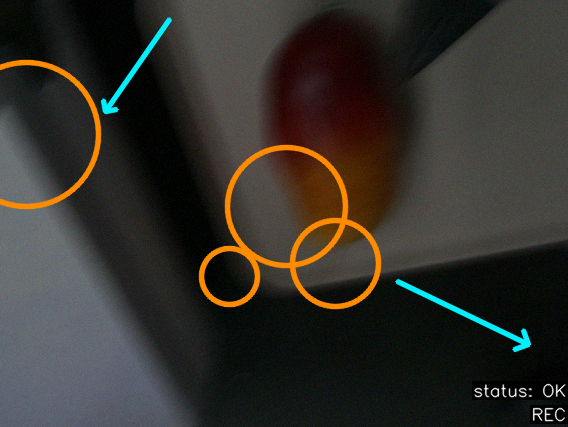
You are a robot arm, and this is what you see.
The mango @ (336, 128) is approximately 6 centimeters in width.
